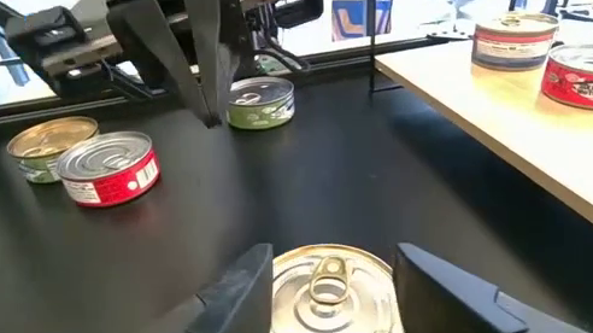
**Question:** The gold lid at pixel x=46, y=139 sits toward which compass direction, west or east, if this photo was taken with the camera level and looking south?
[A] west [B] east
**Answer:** B

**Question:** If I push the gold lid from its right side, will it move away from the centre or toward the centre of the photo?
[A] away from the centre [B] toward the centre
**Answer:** A

